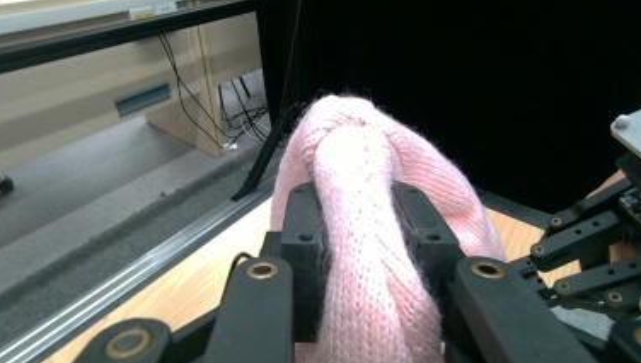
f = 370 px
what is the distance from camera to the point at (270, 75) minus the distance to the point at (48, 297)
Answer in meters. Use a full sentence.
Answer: From the viewpoint, the point at (270, 75) is farther than the point at (48, 297) by approximately 0.40 m.
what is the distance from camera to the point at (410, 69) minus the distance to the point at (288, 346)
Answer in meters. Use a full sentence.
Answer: From the viewpoint, the point at (410, 69) is farther than the point at (288, 346) by approximately 1.17 m.
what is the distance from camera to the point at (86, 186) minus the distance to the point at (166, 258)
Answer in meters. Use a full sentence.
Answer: From the viewpoint, the point at (86, 186) is farther than the point at (166, 258) by approximately 0.29 m.
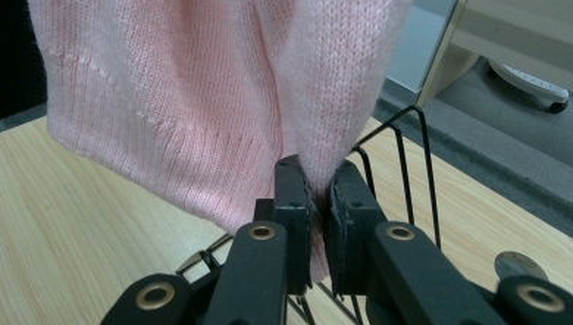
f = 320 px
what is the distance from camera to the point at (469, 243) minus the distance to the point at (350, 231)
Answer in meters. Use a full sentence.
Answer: From the viewpoint, the point at (469, 243) is farther than the point at (350, 231) by approximately 0.26 m.
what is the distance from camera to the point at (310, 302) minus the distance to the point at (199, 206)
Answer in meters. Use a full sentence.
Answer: From the viewpoint, the point at (310, 302) is farther than the point at (199, 206) by approximately 0.13 m.
